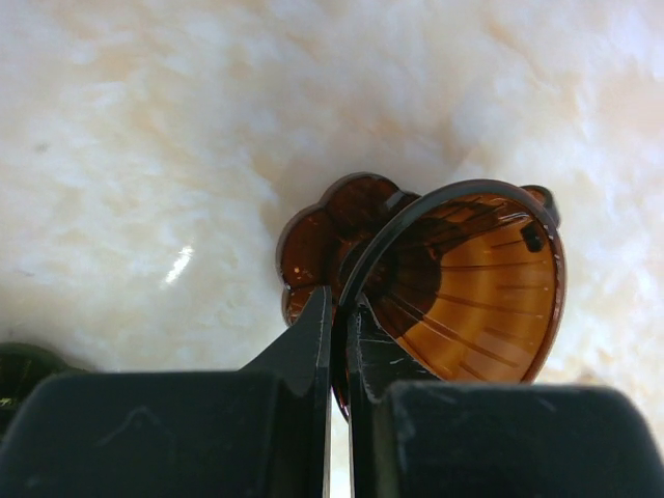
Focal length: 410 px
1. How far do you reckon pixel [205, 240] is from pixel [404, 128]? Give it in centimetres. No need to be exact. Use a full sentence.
The distance separating pixel [205, 240] and pixel [404, 128] is roughly 11 cm.
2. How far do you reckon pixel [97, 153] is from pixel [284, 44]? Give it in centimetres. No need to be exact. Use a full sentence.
The distance separating pixel [97, 153] and pixel [284, 44] is roughly 10 cm.
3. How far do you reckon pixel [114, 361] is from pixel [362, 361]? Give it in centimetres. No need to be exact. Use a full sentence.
The distance separating pixel [114, 361] and pixel [362, 361] is roughly 18 cm.
